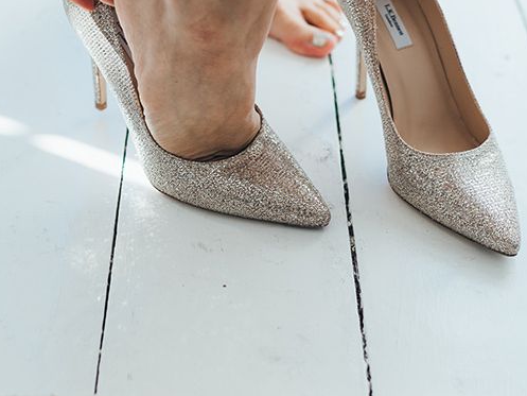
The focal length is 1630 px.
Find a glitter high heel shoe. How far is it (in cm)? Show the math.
Position in the image: (190, 178)
Edge pixels: (65, 6), (323, 225)
Size in pixels = sqrt((323 - 65)^2 + (225 - 6)^2) = 338 px
Actual size: about 21.7 cm
Distance = focal length * actual size / size in pixels = 1630 * 21.7 / 338 = 104.6 cm
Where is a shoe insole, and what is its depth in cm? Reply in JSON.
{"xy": [418, 73], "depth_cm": 112.0}
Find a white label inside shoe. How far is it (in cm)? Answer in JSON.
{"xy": [392, 21], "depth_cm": 113.2}
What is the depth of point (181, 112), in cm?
102.2
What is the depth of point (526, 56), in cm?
122.8
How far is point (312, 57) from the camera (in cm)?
122.5
